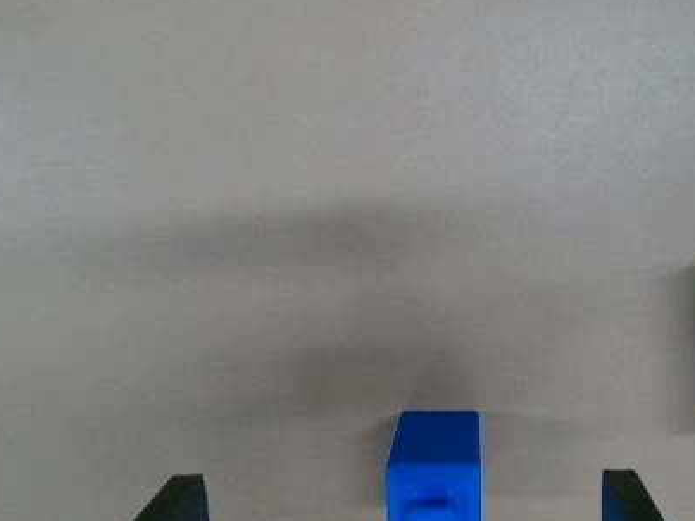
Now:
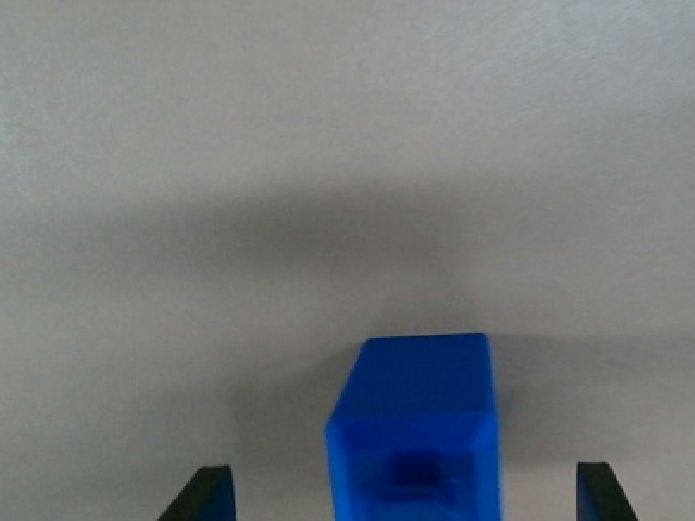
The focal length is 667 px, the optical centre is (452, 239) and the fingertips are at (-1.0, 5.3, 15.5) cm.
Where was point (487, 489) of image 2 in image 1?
[474, 501]
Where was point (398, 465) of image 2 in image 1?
[426, 490]
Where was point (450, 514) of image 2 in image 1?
[453, 519]
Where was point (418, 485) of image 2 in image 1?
[436, 500]
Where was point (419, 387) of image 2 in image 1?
[439, 443]
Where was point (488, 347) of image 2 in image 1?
[479, 420]
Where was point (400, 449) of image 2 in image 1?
[428, 482]
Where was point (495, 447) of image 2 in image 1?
[479, 480]
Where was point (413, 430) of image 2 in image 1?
[436, 468]
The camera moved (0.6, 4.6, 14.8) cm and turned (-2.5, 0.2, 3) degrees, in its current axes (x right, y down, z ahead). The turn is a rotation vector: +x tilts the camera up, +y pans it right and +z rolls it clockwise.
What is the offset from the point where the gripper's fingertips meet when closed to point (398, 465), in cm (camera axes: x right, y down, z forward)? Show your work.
Same point in image 1: (426, 490)
Lens distortion: small
Without the rotation = (426, 490) rotated by (2.5, -0.2, -3) degrees = (436, 458)
Parallax in x = 436 - 398 = 38 px
Pixels from centre = 436 - 452 = -16 px
Depth = (focal length * move right - pixels from centre * move ahead) / parallax = (667 * 0.6 - (-16) * 14.8) / 38 = (400.2 - (-236.8)) / 38 = 637 / 38 = 16.8 cm
Right of the camera = (x - centre x) * depth / focal length = (398 - 452) * 16.8 / 667 = -1.4 cm
Down from the camera = (y - centre y) * depth / focal length = (465 - 239) * 16.8 / 667 = 5.7 cm
From the fingertips = (right, down, depth) - fingertips = (-1.4, 5.7, 16.8) - (-1.0, 5.3, 15.5) = (-0.4, 0.4, 1.3) cm
If I closed now, would that point be between the fingertips? maybe
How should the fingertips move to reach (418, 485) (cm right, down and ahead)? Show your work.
Same point in image 1: (436, 500)
Lens distortion: small
Without the rotation = (436, 500) rotated by (2.5, -0.2, -3) degrees = (447, 468)
Parallax in x = 447 - 418 = 29 px
Pixels from centre = 447 - 452 = -5 px
Depth = (focal length * move right - pixels from centre * move ahead) / parallax = (667 * 0.6 - (-5) * 14.8) / 29 = (400.2 - (-74)) / 29 = 474.2 / 29 = 16.4 cm
Right of the camera = (x - centre x) * depth / focal length = (418 - 452) * 16.4 / 667 = -0.8 cm
Down from the camera = (y - centre y) * depth / focal length = (485 - 239) * 16.4 / 667 = 6.0 cm
From the fingertips = (right, down, depth) - fingertips = (-0.8, 6.0, 16.4) - (-1.0, 5.3, 15.5) = (0.2, 0.7, 0.9) cm
If I closed now, would that point be between the fingertips? maybe
